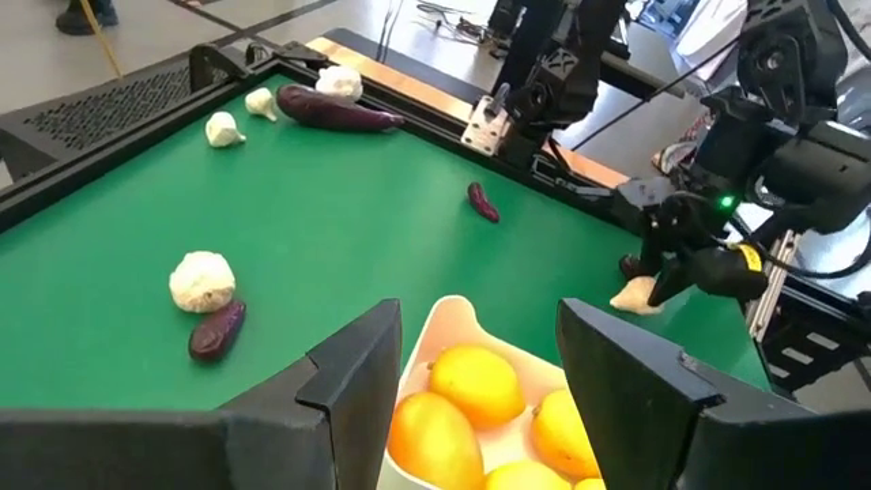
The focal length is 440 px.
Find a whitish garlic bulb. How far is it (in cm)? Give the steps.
Pixel: (222, 134)
Endpoints: (219, 112), (228, 144)
Span in the image = √((228 − 219)² + (144 − 112)²) = 33 px
Physical span ≈ 3.5 cm
Depth = focal length × physical span / span in the image = 440 × 3.5 / 33 = 46.7 cm
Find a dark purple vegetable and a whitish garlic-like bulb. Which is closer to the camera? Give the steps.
Dark purple vegetable: pixel (321, 110), depth ≈ 55.1 cm
Whitish garlic-like bulb: pixel (630, 300), depth ≈ 47.9 cm
Compare the depths: 47.9 < 55.1
Closer: whitish garlic-like bulb
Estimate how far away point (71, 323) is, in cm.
30.5
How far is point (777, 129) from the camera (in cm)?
36.4
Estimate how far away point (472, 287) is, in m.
0.46
